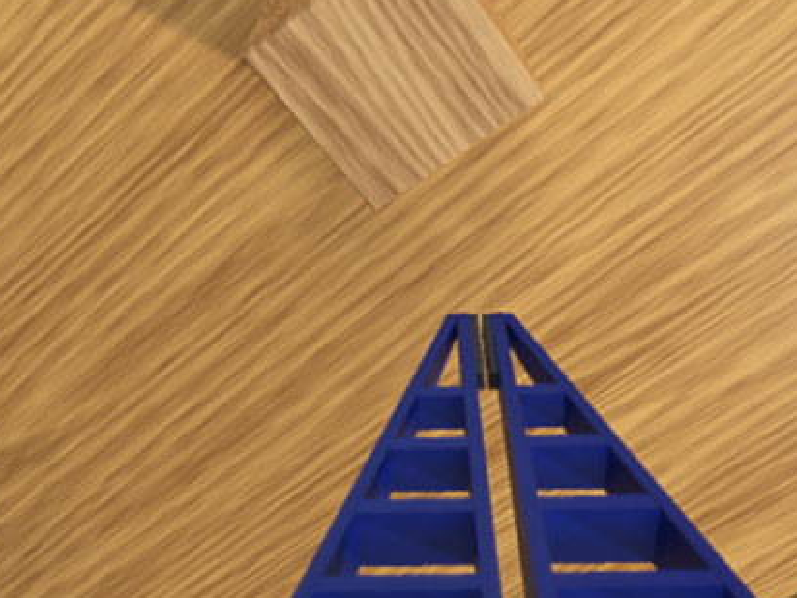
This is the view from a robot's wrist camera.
In this camera frame, the fingers aim at the cube at <391, 55> once they move up.
I need to move sideways to line up with the spot at pixel <422, 190>, and the move is 0.9 centimeters to the left.
Measured left/right from the fingertips, the cube at <391, 55> sits 1.8 centimeters to the left.
